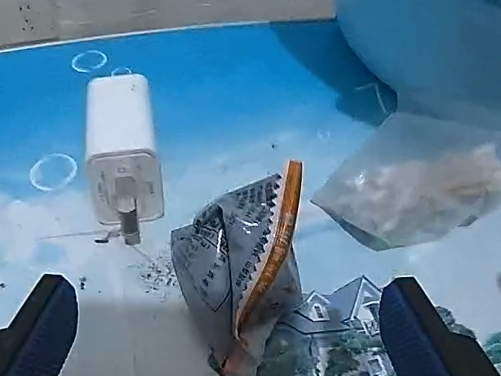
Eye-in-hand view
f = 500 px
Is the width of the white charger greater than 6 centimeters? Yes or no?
no

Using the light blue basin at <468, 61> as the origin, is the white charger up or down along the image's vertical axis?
down

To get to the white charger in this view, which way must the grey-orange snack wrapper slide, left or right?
left

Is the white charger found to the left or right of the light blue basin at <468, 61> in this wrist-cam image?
left

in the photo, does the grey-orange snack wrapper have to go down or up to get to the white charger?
up

